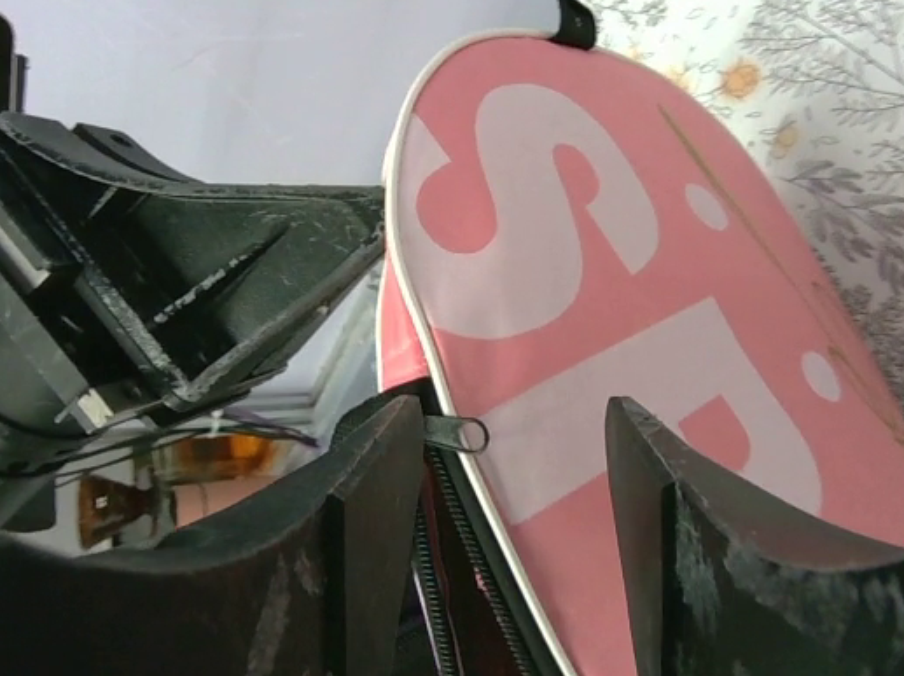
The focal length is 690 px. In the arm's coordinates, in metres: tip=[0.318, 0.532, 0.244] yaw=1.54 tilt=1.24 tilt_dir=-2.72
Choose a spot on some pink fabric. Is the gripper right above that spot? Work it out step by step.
Pink fabric: at (590, 259)
Spot straight below the gripper: (816, 413)
Gap right in the image ≈ -0.027 m
Gap up in the image ≈ 0.047 m
Image right, in the arm's axes = (cos(yaw), sin(yaw)) = (cos(1.54), sin(1.54)) = (0.031, 1.000)
Image up, in the arm's axes = (-sin(yaw), cos(yaw)) = (-1.000, 0.031)
Move = gap right × image right + gap up × image up = -0.027 × (0.031, 1.000) + 0.047 × (-1.000, 0.031) = (-0.048, -0.026) m
New position = tip + move = (0.318, 0.532) + (-0.048, -0.026) = (0.270, 0.506) m
Distance to move = √((-0.048)² + (-0.026)²) = 0.055 m
Lined up (within 0.02 m)? 0.055 ≥ 0.02, so no
